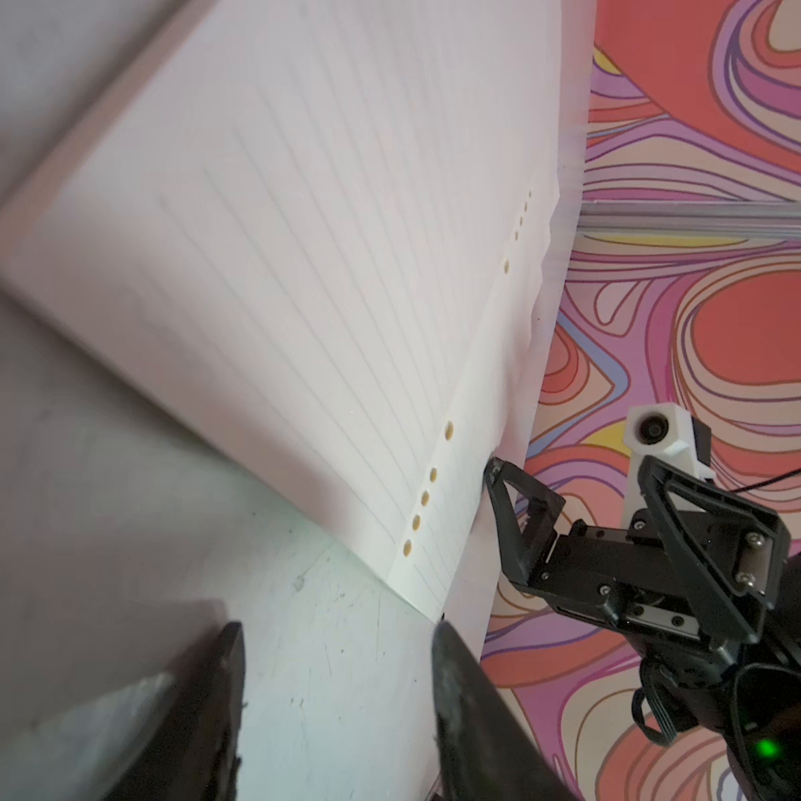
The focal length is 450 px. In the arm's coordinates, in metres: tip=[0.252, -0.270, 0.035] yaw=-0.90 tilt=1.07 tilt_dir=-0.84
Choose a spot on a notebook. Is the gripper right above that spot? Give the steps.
Notebook: pixel (280, 278)
Where the gripper would land: (261, 609)
Error right in the image: about 0.008 m
Error up in the image: about 0.071 m
Image right, in the arm's axes = (cos(yaw), sin(yaw)) = (cos(-0.90), sin(-0.90)) = (0.622, -0.783)
Image up, in the arm's axes = (-sin(yaw), cos(yaw)) = (0.783, 0.622)
Move = error right * image right + error up * image up = 0.008 * (0.622, -0.783) + 0.071 * (0.783, 0.622) = (0.061, 0.038) m
Goal = tip + move = (0.252, -0.270) + (0.061, 0.038) = (0.313, -0.232) m
Length of the move = sqrt(0.061^2 + 0.038^2) = 0.072 m
Lined up (within 0.02 m)? 0.072 >= 0.02, so no
